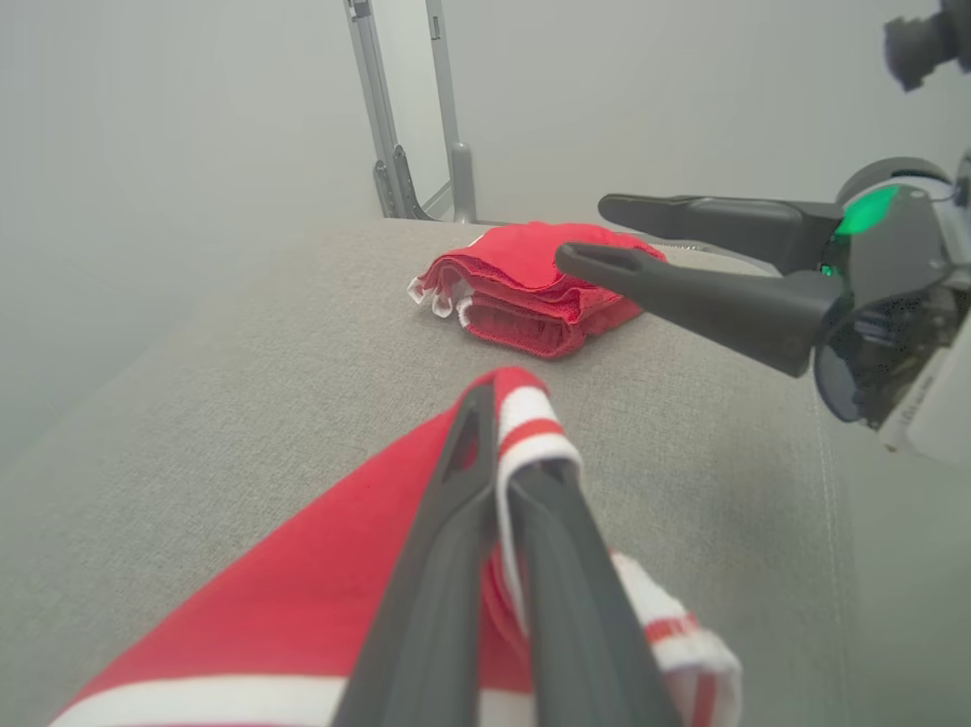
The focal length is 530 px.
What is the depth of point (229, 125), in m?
0.721
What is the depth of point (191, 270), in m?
0.714
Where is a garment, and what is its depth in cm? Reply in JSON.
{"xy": [532, 309], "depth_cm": 33.0}
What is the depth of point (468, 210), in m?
1.099
